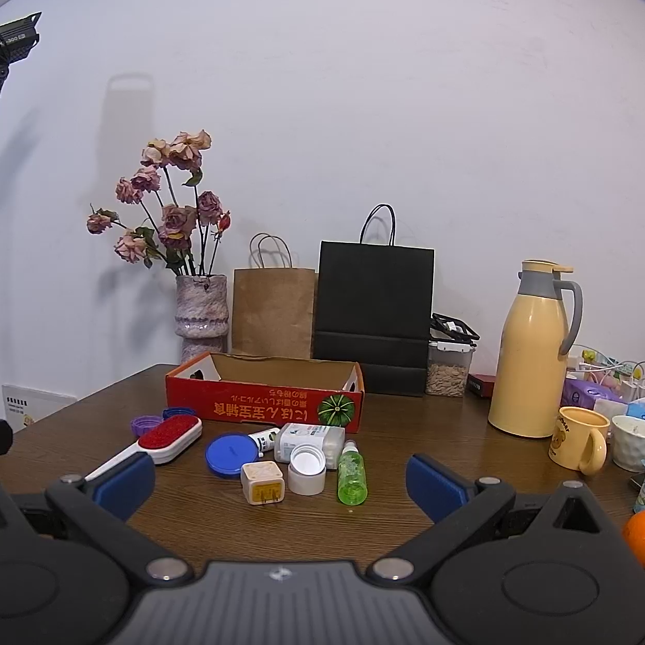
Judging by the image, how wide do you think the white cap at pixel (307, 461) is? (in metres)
The estimated width of the white cap at pixel (307, 461) is 0.042 m.
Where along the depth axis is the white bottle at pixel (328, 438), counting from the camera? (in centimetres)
Measured from the camera, the white bottle at pixel (328, 438) is 47.8 cm away.
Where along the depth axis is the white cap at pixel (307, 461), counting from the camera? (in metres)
The camera is separated from the white cap at pixel (307, 461) by 0.435 m.
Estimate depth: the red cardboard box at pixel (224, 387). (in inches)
From where the picture was taken, the red cardboard box at pixel (224, 387) is about 24.2 in away.
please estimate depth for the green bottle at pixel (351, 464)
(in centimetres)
The camera is separated from the green bottle at pixel (351, 464) by 43.6 cm.
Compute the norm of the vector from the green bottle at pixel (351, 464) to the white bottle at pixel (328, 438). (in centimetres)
Straight-line distance, the green bottle at pixel (351, 464) to the white bottle at pixel (328, 438): 5.4 cm.
